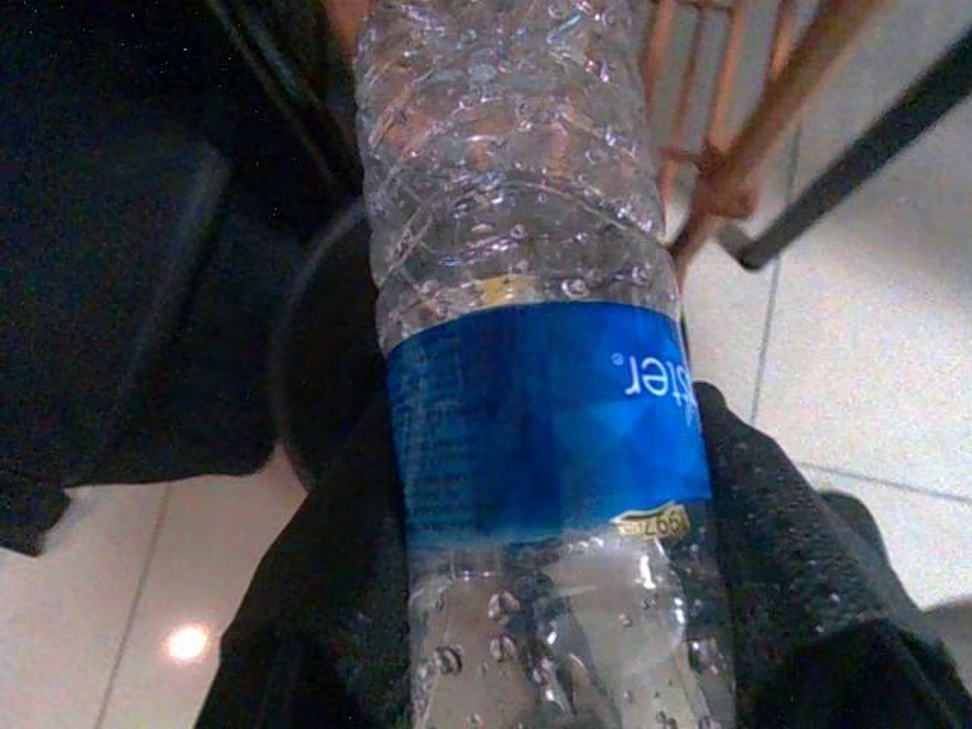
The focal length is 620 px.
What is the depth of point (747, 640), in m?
0.063
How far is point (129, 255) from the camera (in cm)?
37.9
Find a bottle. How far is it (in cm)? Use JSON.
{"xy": [565, 603], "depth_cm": 6.2}
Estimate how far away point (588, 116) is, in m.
0.086
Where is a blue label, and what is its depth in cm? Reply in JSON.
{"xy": [544, 418], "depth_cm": 6.5}
